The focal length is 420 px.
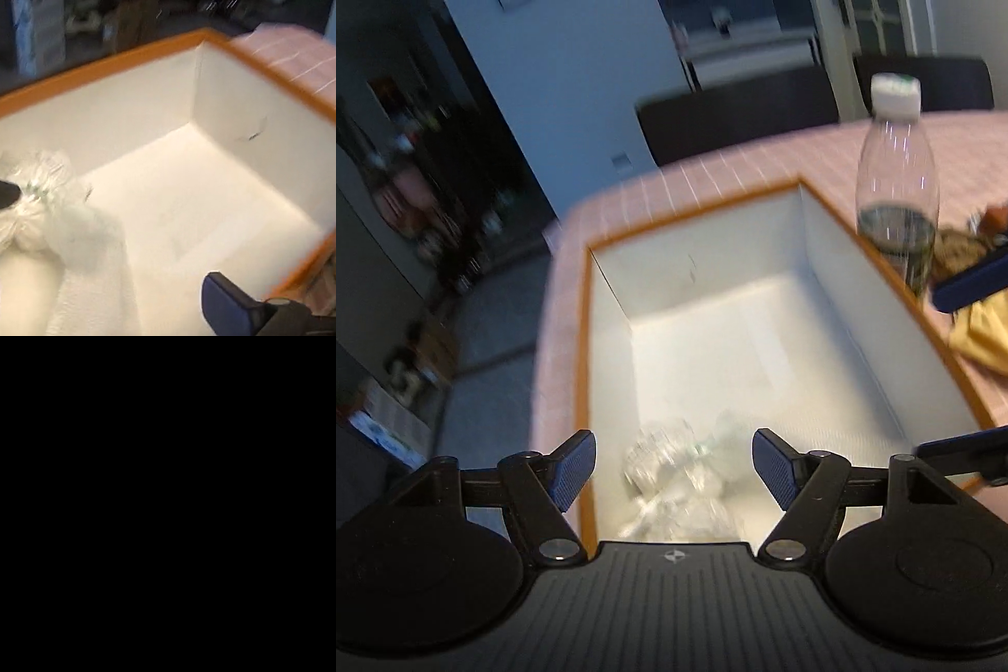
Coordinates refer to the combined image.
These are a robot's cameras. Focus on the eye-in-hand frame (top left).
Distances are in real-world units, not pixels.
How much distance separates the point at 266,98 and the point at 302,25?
2.43 meters

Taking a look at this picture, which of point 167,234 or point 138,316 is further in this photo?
point 167,234

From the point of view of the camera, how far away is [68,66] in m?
1.83

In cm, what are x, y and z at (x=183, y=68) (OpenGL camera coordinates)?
(1.6, 9.5, -39.4)

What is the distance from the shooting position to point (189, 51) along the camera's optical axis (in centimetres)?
38.6

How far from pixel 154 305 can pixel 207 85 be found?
22.0 cm

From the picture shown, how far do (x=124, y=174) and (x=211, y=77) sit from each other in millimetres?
126

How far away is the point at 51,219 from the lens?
10.64 inches

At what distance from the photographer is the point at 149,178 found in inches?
15.40

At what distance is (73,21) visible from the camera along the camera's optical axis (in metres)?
1.91

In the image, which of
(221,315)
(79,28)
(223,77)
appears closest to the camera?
(221,315)

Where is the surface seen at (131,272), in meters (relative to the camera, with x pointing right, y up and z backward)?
(-0.027, -0.080, -0.315)

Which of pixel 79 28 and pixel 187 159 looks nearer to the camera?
pixel 187 159

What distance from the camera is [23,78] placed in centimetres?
173.5

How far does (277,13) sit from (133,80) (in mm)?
2556

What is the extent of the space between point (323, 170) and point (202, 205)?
0.11 m

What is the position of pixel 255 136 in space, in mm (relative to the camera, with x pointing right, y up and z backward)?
(82, 30, -387)

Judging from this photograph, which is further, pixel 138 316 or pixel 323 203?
pixel 323 203

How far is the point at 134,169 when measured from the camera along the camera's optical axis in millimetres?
398

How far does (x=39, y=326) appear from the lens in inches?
10.75

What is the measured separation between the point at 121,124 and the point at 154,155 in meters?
0.05

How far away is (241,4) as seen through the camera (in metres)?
2.51

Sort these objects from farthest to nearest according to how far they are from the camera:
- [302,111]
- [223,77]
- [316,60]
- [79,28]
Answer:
[79,28], [316,60], [223,77], [302,111]
